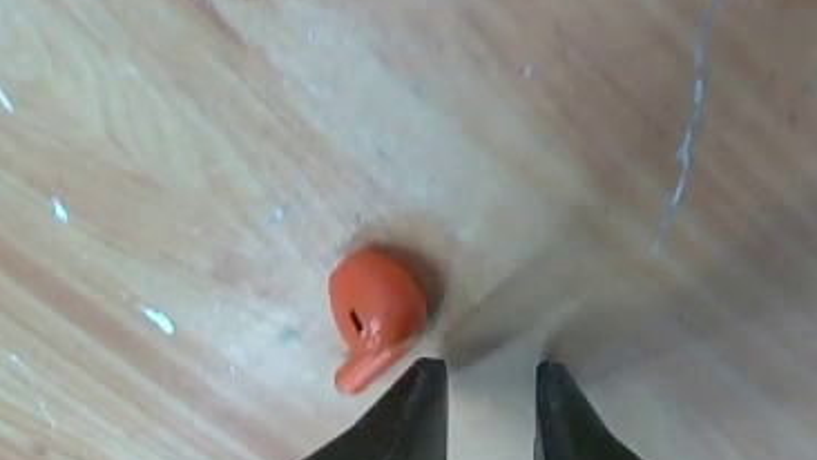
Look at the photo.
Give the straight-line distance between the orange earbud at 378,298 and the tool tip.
Looks like 25 mm.
